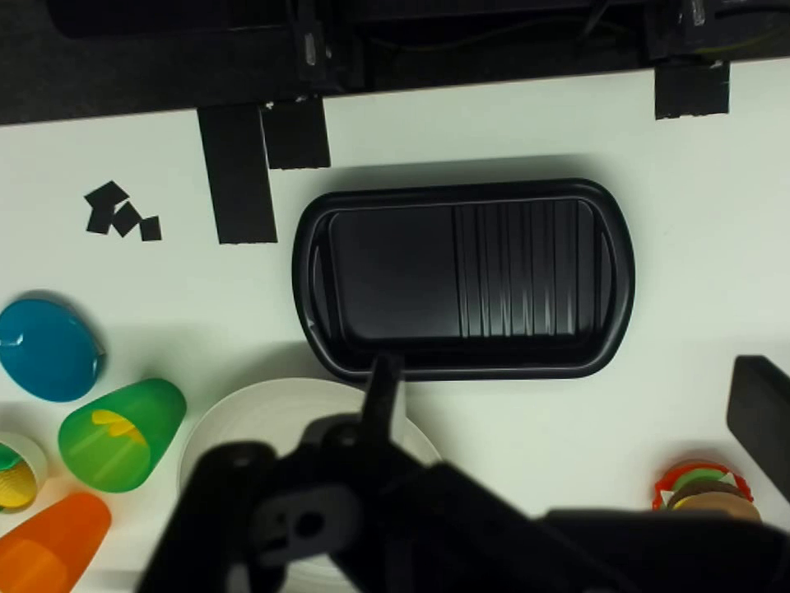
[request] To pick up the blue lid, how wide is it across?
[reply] 9.9 cm.
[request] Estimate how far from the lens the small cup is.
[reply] 52.7 cm.
